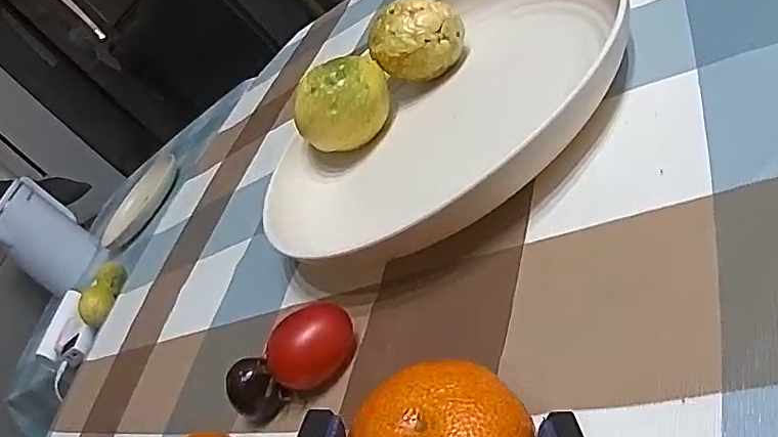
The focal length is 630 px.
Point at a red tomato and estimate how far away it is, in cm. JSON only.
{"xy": [309, 344], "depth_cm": 21.9}
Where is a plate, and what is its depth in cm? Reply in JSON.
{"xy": [463, 140], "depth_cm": 27.2}
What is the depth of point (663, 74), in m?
0.22
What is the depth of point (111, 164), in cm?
289.2
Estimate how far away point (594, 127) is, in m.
0.22
